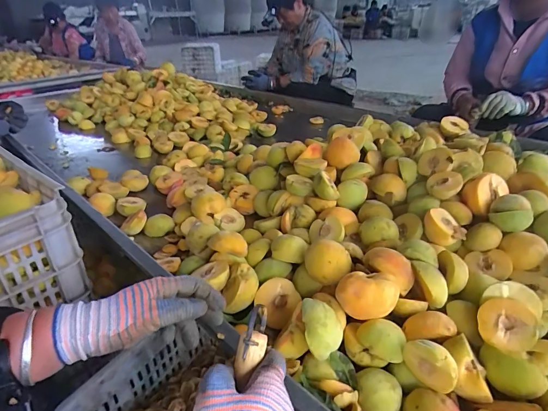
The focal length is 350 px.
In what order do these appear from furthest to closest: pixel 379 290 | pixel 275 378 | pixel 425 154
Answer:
pixel 425 154, pixel 379 290, pixel 275 378

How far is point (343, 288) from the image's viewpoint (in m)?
0.45

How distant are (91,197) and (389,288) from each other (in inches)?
27.35

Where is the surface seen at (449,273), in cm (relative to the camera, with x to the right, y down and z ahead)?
(24.6, 9.6, 49.6)

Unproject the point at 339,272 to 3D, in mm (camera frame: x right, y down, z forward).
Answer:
(93, 94, 500)

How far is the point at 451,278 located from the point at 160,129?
1075mm

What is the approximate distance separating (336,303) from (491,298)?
0.20m

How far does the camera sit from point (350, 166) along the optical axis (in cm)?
75.7

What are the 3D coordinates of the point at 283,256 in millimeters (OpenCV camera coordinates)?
(15, 80, 558)

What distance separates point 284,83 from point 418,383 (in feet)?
5.26

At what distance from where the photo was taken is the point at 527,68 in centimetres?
142.0

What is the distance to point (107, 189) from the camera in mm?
858

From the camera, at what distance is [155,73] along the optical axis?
4.737 ft

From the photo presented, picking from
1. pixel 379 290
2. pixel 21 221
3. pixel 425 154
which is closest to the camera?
pixel 379 290

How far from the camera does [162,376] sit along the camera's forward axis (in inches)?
28.53

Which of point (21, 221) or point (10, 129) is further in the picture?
point (10, 129)

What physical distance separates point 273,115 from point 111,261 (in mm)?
924

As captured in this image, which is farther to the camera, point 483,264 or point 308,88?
point 308,88

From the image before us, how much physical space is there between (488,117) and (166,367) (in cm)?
127.8

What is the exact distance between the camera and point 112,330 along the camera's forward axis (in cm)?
34.8

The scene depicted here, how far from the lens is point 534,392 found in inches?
14.96

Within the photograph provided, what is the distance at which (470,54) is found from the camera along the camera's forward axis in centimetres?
177.3

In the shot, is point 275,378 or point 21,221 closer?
point 275,378
